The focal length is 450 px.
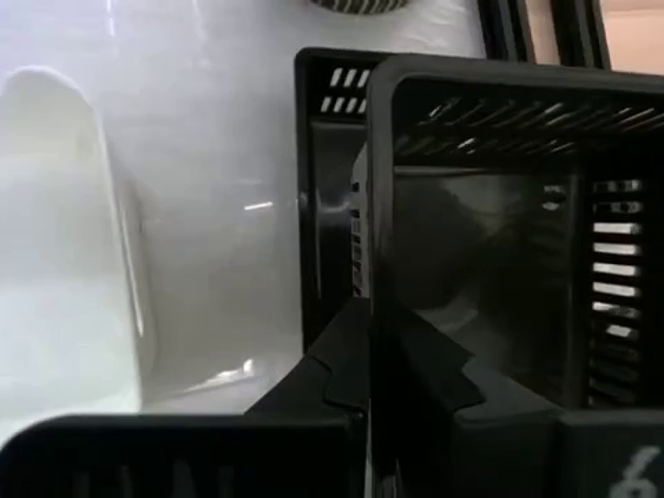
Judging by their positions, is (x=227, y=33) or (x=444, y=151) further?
(x=227, y=33)

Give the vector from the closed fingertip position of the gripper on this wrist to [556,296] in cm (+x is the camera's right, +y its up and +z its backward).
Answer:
(7.7, -0.1, -6.9)

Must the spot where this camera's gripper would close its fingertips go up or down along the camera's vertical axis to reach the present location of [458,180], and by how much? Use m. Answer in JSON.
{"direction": "up", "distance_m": 0.045}

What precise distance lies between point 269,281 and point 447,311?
0.362 ft

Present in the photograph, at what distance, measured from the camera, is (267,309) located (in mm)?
246

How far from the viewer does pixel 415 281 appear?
16.6 centimetres

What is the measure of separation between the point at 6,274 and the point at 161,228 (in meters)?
0.078

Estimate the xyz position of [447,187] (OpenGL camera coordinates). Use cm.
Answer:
(4.4, 2.3, -16.9)

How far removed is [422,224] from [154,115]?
0.161 metres

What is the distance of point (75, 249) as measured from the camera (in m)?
0.233

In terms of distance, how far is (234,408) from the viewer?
0.242 m

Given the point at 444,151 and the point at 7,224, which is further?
the point at 7,224

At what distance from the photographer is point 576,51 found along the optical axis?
274mm

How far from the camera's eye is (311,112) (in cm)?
20.4

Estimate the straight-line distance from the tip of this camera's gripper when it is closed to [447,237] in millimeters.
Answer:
71

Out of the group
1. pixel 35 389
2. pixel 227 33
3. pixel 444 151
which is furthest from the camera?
pixel 227 33

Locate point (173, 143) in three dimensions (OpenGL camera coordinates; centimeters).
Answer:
(-8.5, 5.7, -24.3)

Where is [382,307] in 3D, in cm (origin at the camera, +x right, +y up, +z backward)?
(1.0, -1.2, -8.9)

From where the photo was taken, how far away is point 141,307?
0.776 feet

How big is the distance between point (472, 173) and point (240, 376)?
159mm

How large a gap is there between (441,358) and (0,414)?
0.802 feet

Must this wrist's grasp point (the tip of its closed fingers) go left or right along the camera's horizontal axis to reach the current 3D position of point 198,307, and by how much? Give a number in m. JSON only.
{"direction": "left", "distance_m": 0.084}

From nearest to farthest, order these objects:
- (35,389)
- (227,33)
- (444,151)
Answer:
1. (444,151)
2. (35,389)
3. (227,33)

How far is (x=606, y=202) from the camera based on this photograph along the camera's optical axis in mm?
172

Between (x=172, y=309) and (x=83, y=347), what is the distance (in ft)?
0.155

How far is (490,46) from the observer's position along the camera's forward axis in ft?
0.892

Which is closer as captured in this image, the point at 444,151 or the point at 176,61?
the point at 444,151
